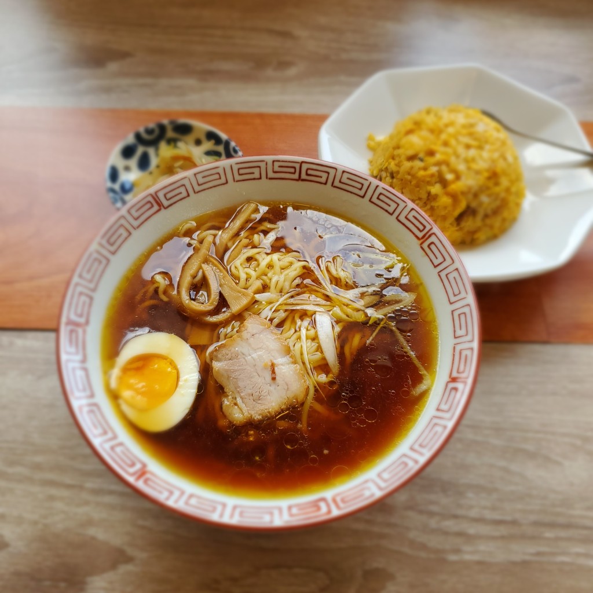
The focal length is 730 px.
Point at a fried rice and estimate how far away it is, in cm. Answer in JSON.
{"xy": [453, 171], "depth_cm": 46.1}
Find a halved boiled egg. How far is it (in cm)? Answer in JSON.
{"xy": [155, 380], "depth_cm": 37.0}
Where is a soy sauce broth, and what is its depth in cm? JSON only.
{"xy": [339, 404], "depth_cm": 38.2}
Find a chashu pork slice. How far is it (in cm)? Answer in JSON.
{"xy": [256, 373], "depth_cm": 37.5}
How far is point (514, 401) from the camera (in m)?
0.455
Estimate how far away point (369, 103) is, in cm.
49.7
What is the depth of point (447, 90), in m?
0.535
